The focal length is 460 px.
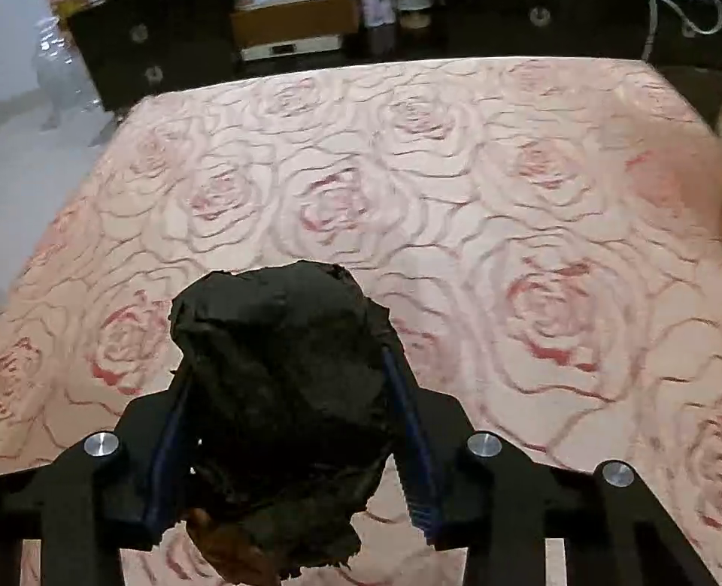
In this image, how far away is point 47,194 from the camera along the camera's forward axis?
1.152 m

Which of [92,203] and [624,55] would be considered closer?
[92,203]

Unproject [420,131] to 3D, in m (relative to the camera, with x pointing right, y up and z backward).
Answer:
(0.054, 0.138, -0.382)

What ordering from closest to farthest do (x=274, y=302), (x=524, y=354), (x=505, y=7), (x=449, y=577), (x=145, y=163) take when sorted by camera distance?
1. (x=274, y=302)
2. (x=449, y=577)
3. (x=524, y=354)
4. (x=145, y=163)
5. (x=505, y=7)

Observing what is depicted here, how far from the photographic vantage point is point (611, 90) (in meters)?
0.401

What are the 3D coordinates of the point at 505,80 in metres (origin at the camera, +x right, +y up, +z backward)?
(0.155, 0.213, -0.428)

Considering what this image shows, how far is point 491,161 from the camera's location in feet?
1.128

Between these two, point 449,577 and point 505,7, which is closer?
point 449,577

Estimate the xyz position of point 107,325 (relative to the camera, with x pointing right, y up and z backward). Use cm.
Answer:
(-16.8, -2.5, -27.9)

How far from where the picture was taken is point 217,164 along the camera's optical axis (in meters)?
0.386

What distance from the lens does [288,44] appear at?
1177 mm

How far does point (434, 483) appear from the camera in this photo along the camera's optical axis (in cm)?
7.5

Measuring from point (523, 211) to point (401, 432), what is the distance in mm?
250

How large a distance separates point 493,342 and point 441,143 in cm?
19.3

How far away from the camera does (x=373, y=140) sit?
0.380 meters

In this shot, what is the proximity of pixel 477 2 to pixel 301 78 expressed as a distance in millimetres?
775

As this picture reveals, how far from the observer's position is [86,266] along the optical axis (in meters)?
0.319

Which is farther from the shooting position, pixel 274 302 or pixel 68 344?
pixel 68 344

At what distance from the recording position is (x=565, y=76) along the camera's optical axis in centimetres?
42.6

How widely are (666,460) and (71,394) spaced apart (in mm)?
339

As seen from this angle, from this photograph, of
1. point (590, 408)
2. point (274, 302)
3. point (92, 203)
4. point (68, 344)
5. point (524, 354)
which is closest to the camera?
point (274, 302)

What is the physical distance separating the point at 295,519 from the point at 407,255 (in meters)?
0.216

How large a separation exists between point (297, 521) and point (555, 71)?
50.1 cm
